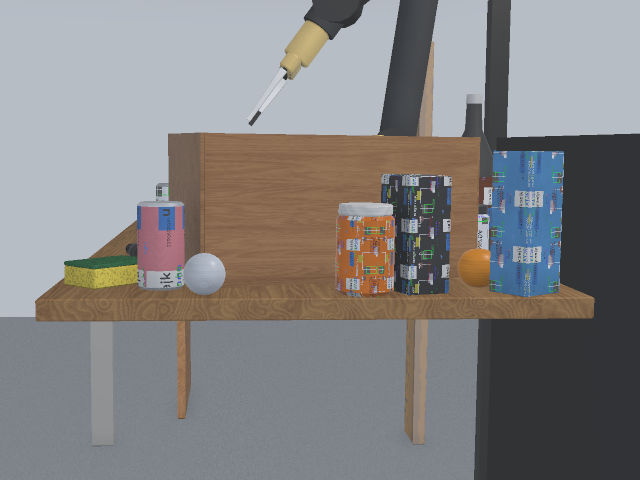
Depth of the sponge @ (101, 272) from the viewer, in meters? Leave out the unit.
1.32
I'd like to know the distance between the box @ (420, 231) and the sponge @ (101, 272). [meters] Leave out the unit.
0.45
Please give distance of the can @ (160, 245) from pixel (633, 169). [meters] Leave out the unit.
0.98
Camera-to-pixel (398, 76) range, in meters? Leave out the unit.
1.86
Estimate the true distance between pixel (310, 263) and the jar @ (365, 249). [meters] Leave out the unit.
0.15
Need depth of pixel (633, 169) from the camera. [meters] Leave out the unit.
1.82
